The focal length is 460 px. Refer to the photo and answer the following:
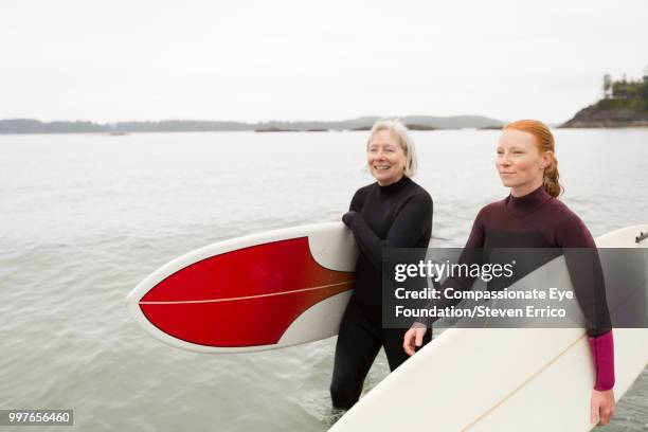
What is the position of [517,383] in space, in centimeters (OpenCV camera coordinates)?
(95, 83, 228)

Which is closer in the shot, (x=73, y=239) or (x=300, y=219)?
(x=73, y=239)

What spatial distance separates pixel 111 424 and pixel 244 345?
1352mm

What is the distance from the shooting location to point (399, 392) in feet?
6.71

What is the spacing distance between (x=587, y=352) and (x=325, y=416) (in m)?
2.11

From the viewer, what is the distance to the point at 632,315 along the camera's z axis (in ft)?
9.90

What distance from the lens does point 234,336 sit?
3.26m

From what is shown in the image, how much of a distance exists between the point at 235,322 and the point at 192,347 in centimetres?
33

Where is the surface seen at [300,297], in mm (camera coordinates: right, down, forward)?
(-169, 574, 3270)

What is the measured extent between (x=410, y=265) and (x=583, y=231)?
2.94 ft

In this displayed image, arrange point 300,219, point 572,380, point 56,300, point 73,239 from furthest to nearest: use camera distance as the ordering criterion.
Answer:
point 300,219 → point 73,239 → point 56,300 → point 572,380

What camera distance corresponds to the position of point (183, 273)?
9.91 ft

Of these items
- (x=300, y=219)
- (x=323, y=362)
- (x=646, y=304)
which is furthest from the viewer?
(x=300, y=219)

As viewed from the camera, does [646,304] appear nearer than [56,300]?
Yes

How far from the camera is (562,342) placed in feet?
7.65

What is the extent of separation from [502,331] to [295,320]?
151cm

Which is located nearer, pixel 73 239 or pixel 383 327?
pixel 383 327

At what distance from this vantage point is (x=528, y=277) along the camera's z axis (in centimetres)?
214

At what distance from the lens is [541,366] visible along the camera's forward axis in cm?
235

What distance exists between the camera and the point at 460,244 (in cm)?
890

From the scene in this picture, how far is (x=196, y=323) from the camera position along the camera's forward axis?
10.3 feet

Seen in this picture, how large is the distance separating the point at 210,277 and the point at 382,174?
4.58 feet

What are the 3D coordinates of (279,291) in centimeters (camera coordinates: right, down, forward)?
(-32, 53, 326)
